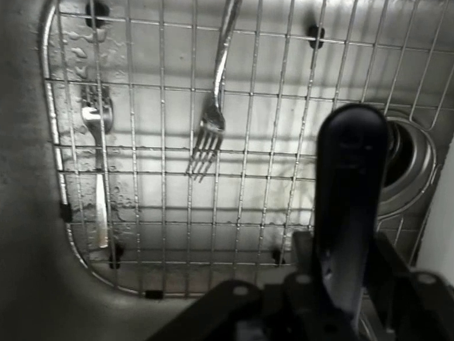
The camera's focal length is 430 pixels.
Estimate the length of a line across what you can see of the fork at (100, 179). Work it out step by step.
True span ≈ 16.9 cm
Endpoints: (95, 87), (104, 247)
Span in the image = √((104 - 95)² + (247 - 87)²) = 160 px
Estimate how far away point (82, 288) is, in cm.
48.1
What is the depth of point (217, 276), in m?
0.521
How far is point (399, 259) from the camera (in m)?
0.141
